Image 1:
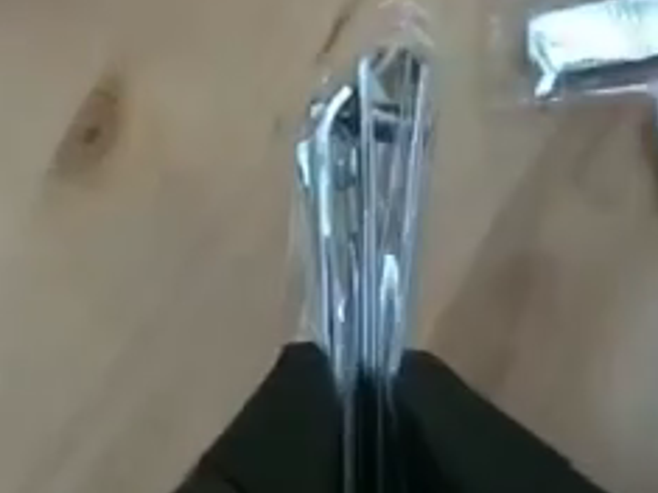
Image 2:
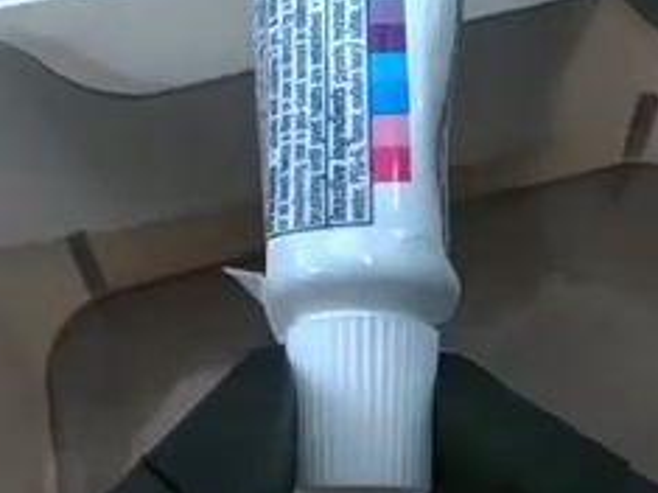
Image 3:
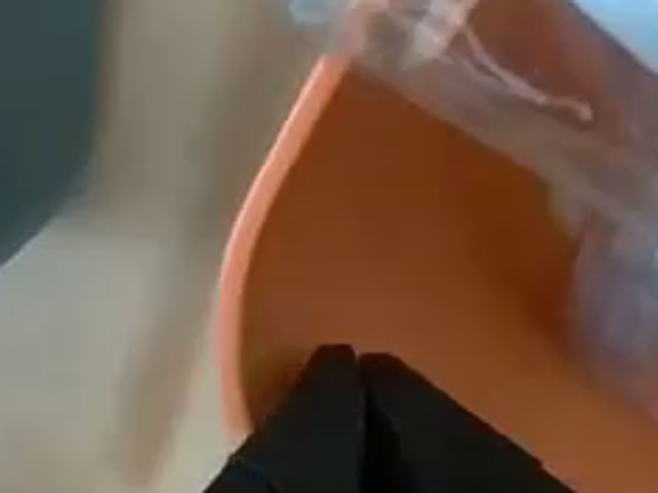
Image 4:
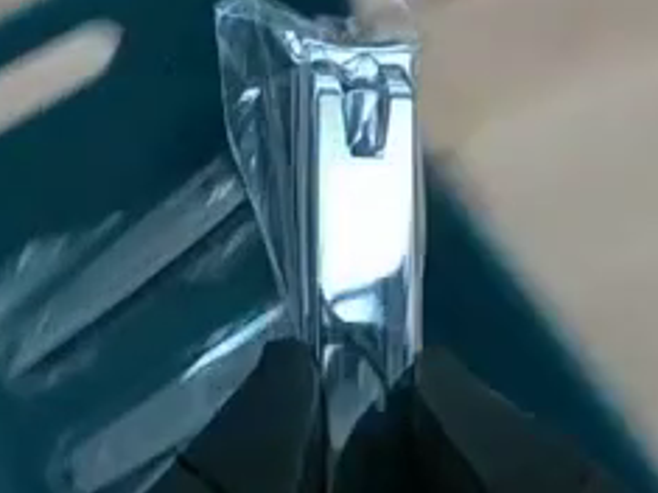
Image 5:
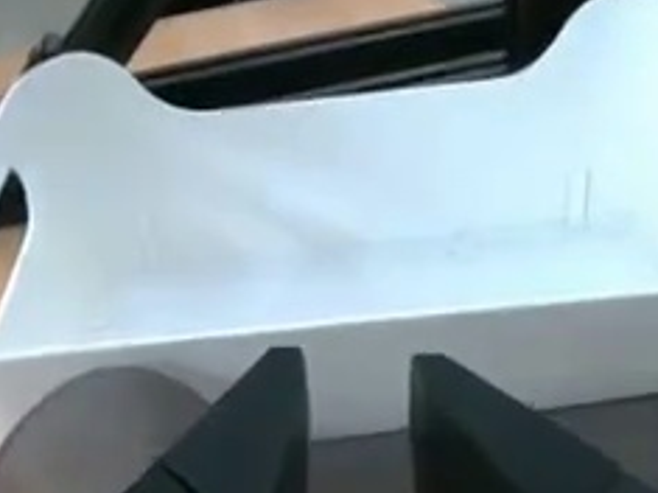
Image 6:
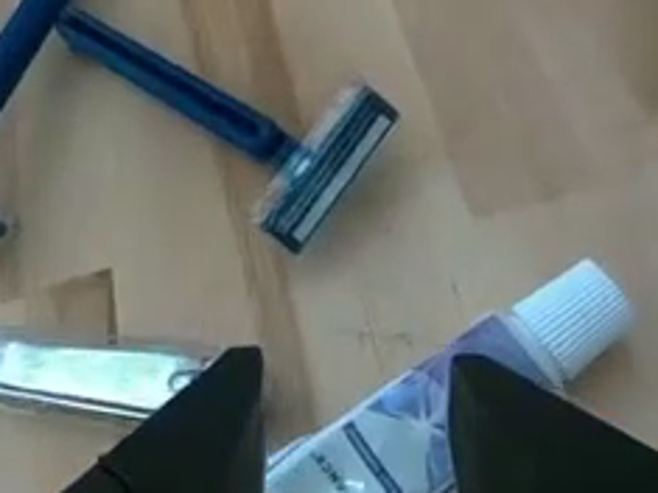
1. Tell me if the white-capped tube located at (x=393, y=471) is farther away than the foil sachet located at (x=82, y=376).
No
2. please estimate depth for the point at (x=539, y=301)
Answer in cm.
Its depth is about 17.3 cm.
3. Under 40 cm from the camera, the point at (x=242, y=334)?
Yes
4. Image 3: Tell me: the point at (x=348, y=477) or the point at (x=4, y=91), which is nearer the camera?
The point at (x=348, y=477) is in front.
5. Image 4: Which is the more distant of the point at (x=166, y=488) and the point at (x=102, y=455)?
The point at (x=102, y=455) is farther.
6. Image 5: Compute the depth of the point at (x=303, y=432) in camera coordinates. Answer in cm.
Close to 9.0 cm.
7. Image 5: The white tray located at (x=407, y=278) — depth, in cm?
Around 29.3 cm.
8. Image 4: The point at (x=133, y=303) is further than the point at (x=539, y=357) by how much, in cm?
I'd say 5.6 cm.
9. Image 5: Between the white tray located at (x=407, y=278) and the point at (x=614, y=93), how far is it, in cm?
That's roughly 8.4 cm.
